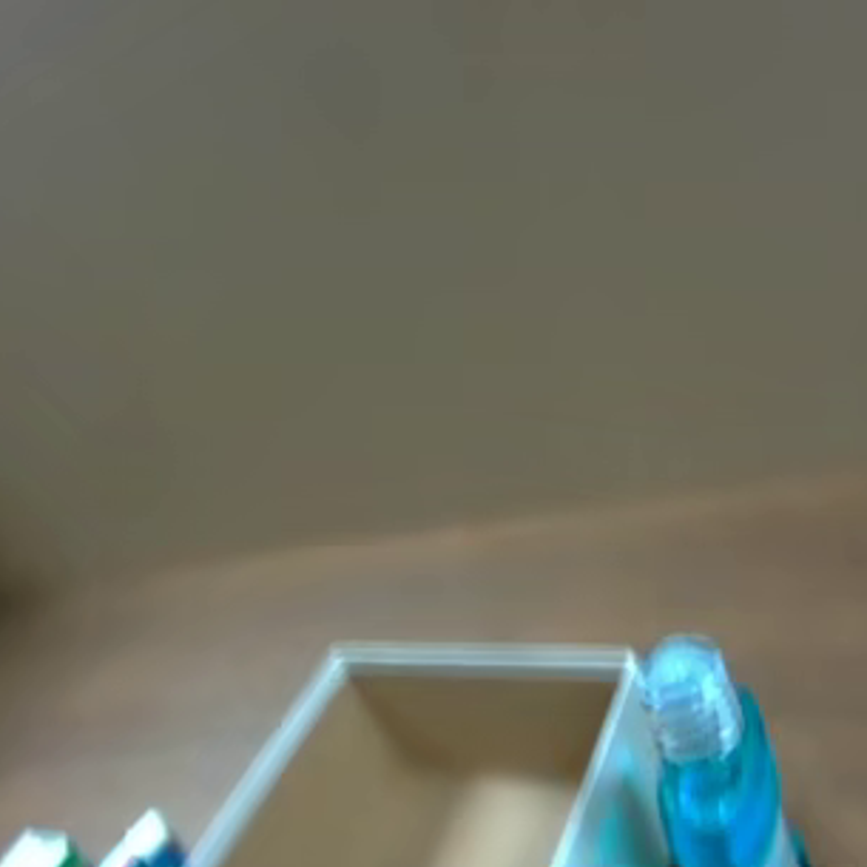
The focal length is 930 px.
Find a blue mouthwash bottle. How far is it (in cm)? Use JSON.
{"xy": [737, 851], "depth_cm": 32.0}
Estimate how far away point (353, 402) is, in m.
0.760
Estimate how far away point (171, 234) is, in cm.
71.3
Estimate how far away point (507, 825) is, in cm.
51.2
